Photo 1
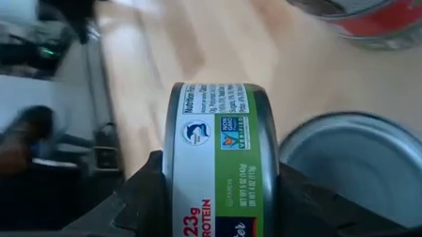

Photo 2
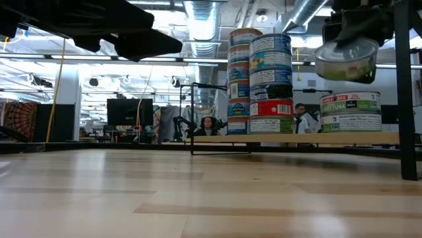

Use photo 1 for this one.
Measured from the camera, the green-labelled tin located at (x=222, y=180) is 88 millimeters away.
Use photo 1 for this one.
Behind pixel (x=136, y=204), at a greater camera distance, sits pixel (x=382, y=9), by 82 millimeters.
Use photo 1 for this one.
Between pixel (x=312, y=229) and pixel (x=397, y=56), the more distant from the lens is pixel (x=397, y=56).
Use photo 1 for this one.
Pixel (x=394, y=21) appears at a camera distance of 162 millimeters.
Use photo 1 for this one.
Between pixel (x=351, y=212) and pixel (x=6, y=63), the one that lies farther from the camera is pixel (x=6, y=63).
